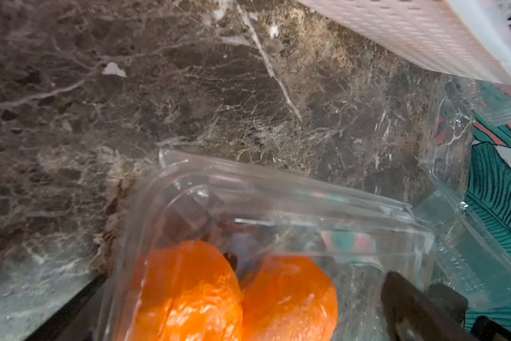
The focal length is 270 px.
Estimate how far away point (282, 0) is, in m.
0.177
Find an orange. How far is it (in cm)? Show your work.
Pixel: (187, 328)
Endpoints: (137, 307), (241, 325)
Apparent size = sqrt((241 - 137)^2 + (325 - 307)^2) = 106 px
Physical size ≈ 4.3 cm
Depth = focal length * physical size / apparent size = 270 * 4.3 / 106 = 11.0 cm
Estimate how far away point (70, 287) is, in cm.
11.5
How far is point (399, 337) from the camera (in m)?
0.087
